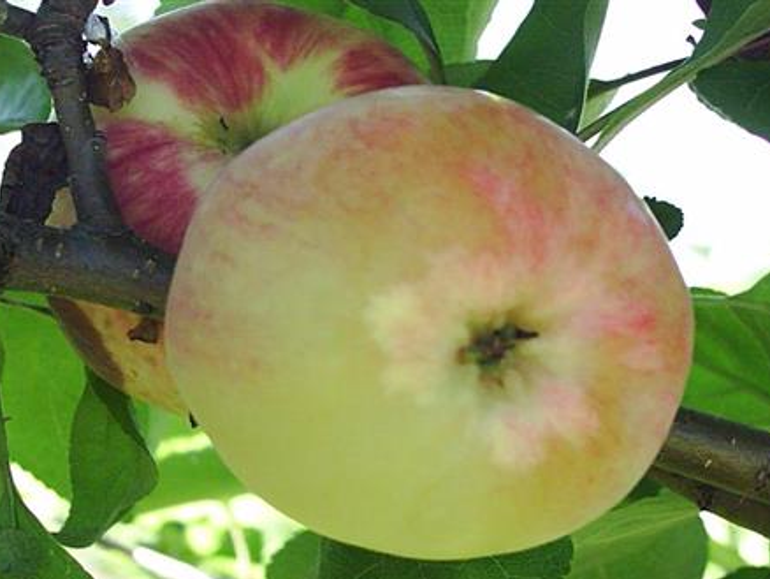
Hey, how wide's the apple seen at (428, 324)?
3 inches
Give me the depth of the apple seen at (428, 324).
15 inches
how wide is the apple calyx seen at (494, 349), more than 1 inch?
no
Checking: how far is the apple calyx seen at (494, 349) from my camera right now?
15 inches
